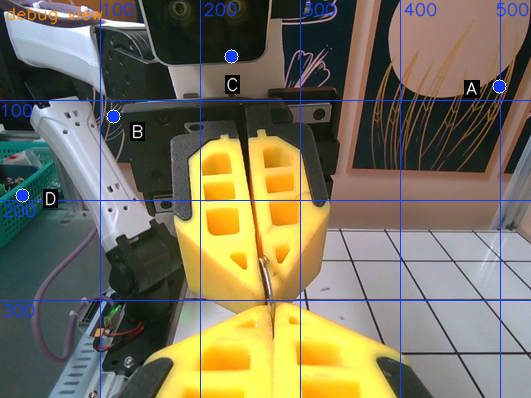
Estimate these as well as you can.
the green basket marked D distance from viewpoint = 25 in
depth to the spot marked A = 26 in
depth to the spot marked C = 5 in
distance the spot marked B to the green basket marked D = 9 in
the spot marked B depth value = 26 in
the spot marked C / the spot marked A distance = 29 in
